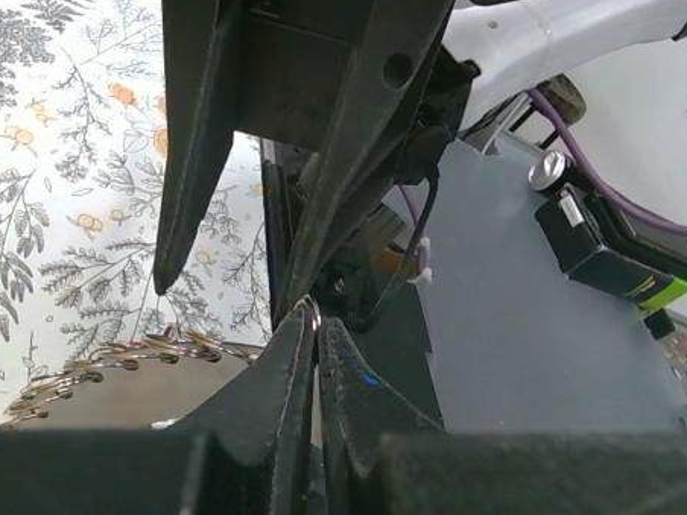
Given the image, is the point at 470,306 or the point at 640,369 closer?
the point at 470,306

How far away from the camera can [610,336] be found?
62.5 centimetres

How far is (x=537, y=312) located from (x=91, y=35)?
0.445m

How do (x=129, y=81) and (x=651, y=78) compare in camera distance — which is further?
(x=651, y=78)

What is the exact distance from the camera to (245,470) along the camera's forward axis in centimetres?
4.2

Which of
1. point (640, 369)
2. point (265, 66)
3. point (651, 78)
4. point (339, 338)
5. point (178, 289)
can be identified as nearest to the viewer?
point (339, 338)

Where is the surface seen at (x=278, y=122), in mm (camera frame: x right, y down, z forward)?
(-24, -49, 216)

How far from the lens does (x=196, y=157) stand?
16.9 cm

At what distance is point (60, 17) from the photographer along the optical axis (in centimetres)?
42.1

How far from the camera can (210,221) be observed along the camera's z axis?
1.247ft

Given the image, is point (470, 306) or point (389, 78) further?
point (470, 306)

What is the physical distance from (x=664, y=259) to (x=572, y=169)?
0.144 meters

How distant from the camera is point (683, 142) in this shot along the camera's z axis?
237.1 centimetres

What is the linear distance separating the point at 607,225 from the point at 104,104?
0.518 meters

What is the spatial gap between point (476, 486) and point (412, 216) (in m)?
0.501

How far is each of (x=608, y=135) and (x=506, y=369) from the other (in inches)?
95.52

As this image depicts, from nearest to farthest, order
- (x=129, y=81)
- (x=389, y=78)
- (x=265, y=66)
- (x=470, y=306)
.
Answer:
1. (x=389, y=78)
2. (x=265, y=66)
3. (x=129, y=81)
4. (x=470, y=306)

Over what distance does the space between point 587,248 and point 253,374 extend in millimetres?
601

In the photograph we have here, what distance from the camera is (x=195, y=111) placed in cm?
16.6

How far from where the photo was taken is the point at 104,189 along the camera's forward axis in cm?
34.5

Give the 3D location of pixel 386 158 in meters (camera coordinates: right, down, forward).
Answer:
(0.015, -0.035, 0.213)

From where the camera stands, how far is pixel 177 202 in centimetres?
16.8

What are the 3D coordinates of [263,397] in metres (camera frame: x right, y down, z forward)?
(-0.012, 0.021, 0.089)
